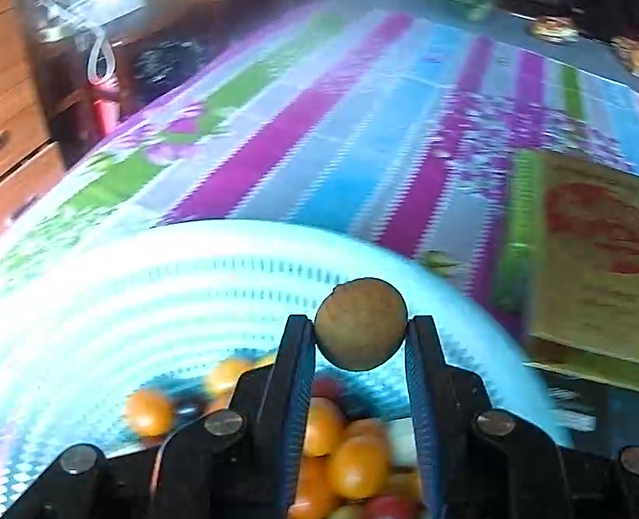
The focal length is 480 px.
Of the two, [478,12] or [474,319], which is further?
[478,12]

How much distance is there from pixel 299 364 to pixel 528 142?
645mm

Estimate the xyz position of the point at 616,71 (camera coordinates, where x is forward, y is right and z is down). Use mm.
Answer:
(890, 694, -431)

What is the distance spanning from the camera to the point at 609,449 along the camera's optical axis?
23.7 cm

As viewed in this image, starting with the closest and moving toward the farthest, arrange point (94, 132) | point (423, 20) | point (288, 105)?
point (288, 105), point (423, 20), point (94, 132)

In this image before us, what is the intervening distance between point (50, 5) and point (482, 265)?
3.869ft

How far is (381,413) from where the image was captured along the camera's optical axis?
33.3 cm

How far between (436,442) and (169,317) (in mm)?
286

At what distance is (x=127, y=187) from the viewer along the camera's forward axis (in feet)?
1.659

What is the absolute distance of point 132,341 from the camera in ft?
1.055

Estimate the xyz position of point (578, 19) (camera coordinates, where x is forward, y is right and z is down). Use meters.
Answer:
(1.396, 0.950, -0.873)

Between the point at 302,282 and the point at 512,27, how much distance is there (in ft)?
3.309

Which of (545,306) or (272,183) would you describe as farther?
(272,183)

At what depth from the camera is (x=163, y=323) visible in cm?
33.1

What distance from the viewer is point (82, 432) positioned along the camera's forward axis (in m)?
0.296

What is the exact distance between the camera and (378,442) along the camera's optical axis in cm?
27.5

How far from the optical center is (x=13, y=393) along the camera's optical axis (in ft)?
0.807

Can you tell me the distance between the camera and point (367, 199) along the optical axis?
52.1cm

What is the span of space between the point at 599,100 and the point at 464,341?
75.2 cm

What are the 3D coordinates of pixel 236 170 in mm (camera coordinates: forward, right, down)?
(539, -97, -102)

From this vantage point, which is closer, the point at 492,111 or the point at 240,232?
the point at 240,232

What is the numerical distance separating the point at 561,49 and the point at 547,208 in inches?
32.80

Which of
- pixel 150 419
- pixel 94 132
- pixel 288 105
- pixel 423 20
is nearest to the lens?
pixel 150 419
